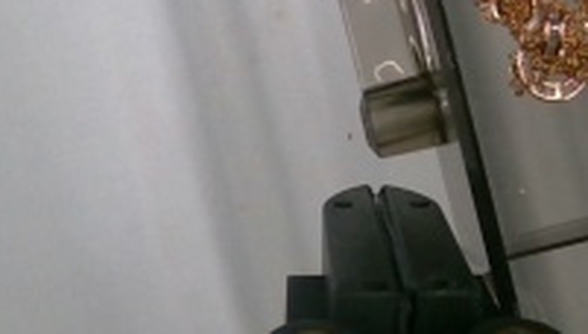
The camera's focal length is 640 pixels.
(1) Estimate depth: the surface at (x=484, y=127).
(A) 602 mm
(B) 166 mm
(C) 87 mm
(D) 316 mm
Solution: B
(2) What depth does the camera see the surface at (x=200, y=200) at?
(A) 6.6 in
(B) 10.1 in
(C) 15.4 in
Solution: A
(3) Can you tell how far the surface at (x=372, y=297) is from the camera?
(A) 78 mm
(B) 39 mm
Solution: A
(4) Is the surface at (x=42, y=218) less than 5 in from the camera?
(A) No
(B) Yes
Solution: A
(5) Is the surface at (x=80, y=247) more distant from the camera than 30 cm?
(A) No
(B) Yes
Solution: A
